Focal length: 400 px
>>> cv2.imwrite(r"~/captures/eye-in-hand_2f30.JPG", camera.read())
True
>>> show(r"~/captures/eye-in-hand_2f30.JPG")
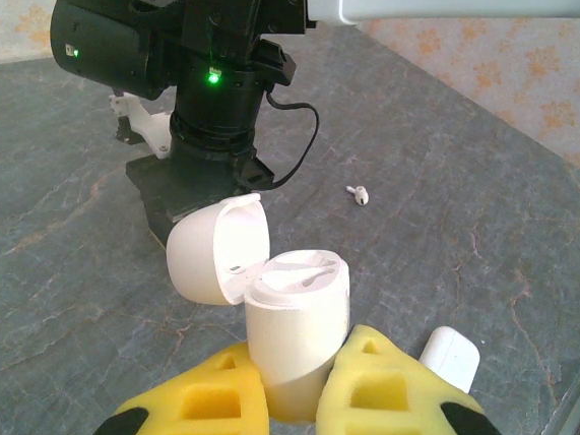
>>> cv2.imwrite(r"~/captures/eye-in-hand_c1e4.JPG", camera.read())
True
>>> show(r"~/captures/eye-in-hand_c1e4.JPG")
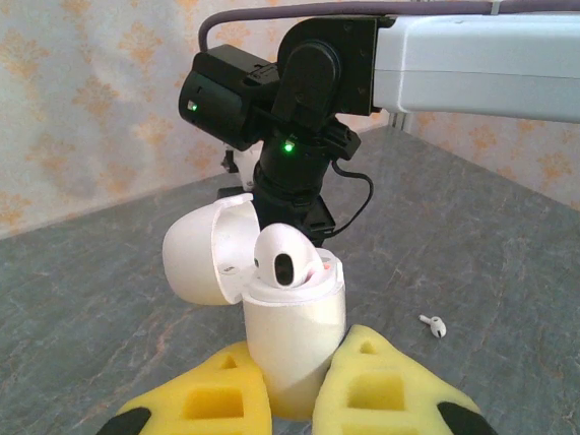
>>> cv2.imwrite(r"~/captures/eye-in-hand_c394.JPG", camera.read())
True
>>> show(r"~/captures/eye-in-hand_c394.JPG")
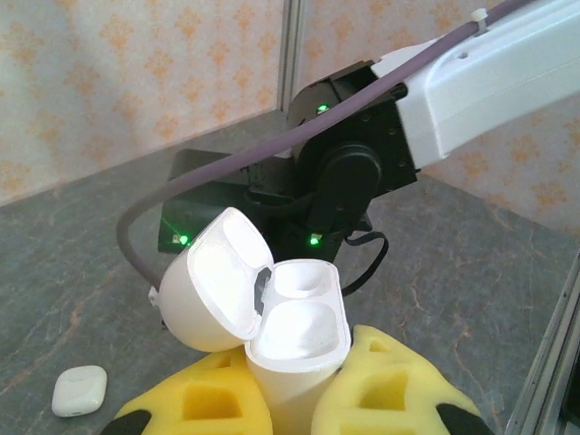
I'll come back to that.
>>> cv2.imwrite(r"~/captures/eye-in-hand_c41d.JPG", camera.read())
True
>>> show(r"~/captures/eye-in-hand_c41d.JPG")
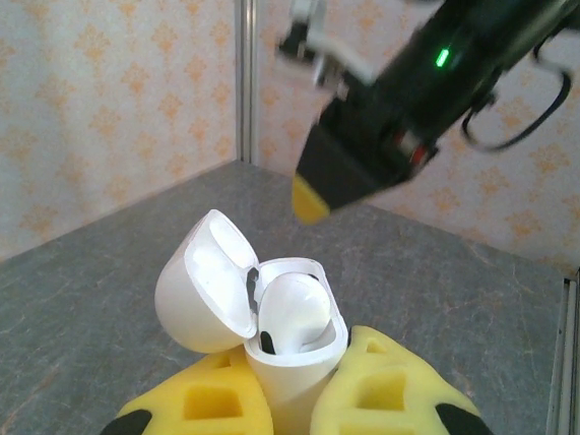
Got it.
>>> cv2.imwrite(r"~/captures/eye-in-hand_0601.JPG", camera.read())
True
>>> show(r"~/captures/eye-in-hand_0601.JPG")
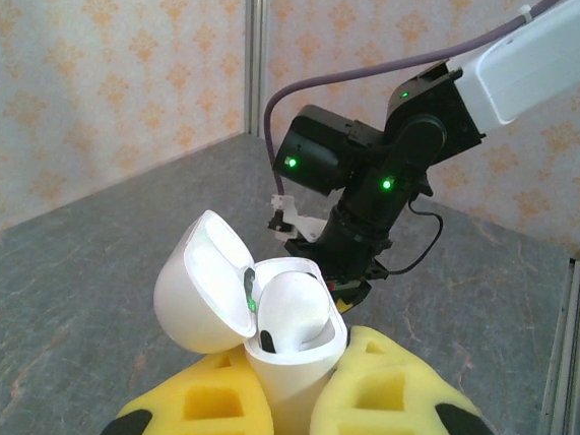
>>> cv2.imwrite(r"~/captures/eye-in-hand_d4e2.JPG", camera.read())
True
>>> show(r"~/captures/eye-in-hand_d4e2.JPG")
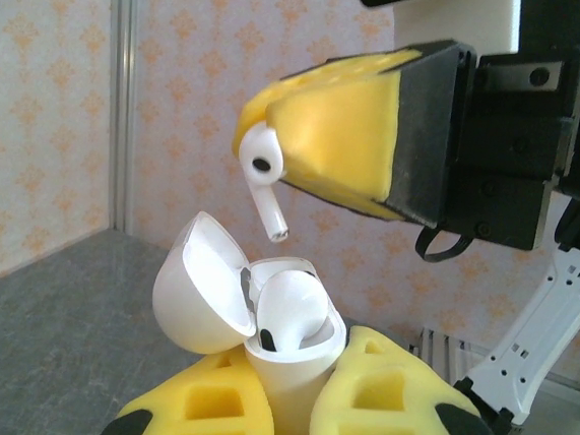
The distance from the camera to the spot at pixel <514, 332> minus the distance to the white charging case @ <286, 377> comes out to 0.37 m.
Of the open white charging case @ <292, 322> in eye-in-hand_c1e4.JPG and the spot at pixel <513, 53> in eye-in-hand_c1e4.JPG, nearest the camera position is the open white charging case @ <292, 322> in eye-in-hand_c1e4.JPG.
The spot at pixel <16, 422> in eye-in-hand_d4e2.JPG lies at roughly 0.47 m from the camera.
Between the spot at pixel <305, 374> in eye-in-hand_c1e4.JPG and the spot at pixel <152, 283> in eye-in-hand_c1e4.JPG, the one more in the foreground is the spot at pixel <305, 374> in eye-in-hand_c1e4.JPG.
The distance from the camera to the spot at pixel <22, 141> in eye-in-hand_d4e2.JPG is 0.68 m.
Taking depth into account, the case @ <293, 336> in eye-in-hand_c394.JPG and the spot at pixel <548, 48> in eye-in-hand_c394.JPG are 0.21 m apart.
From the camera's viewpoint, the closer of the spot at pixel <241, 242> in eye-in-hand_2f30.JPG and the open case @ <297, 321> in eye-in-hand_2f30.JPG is the open case @ <297, 321> in eye-in-hand_2f30.JPG.
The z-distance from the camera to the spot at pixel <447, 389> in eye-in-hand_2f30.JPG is 0.06 m.
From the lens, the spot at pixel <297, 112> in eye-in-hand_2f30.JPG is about 0.58 m away.
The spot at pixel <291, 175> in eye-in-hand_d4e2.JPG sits 0.11 m from the camera.
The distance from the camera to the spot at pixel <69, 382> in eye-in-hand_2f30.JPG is 0.28 m.
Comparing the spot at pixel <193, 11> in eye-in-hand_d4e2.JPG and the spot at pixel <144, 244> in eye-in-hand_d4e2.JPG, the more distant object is the spot at pixel <144, 244> in eye-in-hand_d4e2.JPG.
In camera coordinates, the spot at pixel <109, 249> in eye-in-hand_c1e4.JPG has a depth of 0.52 m.
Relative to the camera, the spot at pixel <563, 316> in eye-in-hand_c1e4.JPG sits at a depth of 0.46 m.
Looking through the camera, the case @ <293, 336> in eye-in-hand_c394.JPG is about 0.08 m away.
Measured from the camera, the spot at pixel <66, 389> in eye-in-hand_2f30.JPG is 0.28 m away.
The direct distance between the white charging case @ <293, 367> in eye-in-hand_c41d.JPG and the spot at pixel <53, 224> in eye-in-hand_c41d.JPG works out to 0.70 m.
